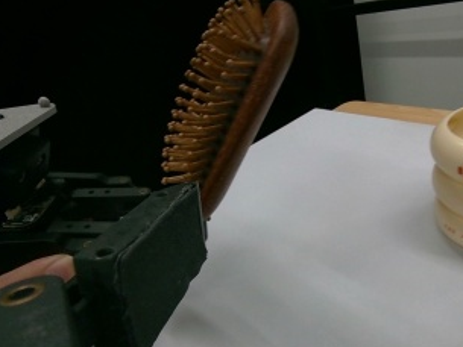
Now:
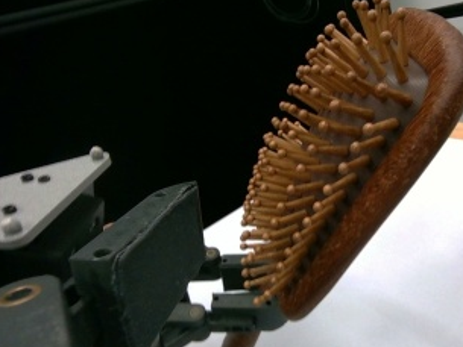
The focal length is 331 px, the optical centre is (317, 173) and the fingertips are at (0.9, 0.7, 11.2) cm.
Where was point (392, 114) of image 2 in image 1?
[250, 60]
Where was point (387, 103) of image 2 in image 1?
[249, 53]
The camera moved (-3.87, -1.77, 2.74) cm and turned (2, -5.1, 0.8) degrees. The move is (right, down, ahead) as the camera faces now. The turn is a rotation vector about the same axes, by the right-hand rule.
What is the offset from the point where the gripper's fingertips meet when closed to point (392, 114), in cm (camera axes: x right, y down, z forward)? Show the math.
Match in image 1: (250, 60)
Lens distortion: small
With the camera's turn undone = (250, 60) rotated by (-2, 5.1, -0.8) degrees = (279, 75)
Disparity in x = 279 - 392 = -113 px
Pixels from centre = 279 - 317 = -38 px
Depth = (focal length * move right - pixels from centre * move ahead) / disparity = (331 * (-3.87) - (-38) * 2.74) / (-113) = (-1280.97 - (-104.12)) / (-113) = -1176.85 / (-113) = 10.4 cm
Right of the camera = (x - centre x) * depth / focal length = (392 - 317) * 10.4 / 331 = 2.4 cm
Down from the camera = (y - centre y) * depth / focal length = (114 - 173) * 10.4 / 331 = -1.9 cm
Offset = (right, down, depth) - fingertips = (2.4, -1.9, 10.4) - (0.9, 0.7, 11.2) = (1.5, -2.6, -0.8) cm
Would the fingertips close on that exact spot? no
